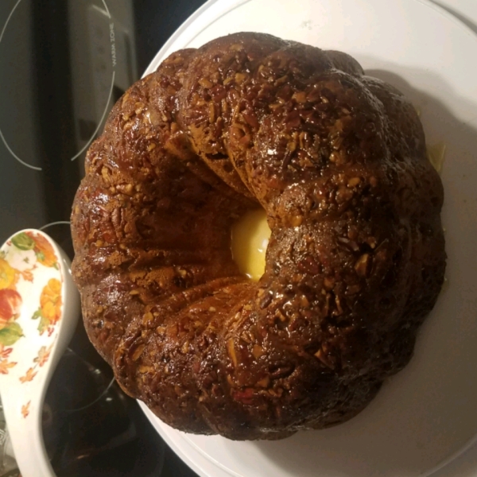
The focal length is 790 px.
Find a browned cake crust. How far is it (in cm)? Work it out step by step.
Pixel: (313, 250)
Endpoints: (230, 437), (288, 43)
Span in the image = sqrt((288 - 230)^2 + (437 - 43)^2) = 398 px
True span: about 25.0 cm
Distance = focal length * true span / span in the image = 790 * 25.0 / 398 = 49.6 cm
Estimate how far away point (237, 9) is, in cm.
60.8
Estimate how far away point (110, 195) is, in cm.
53.7
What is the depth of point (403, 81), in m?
0.533
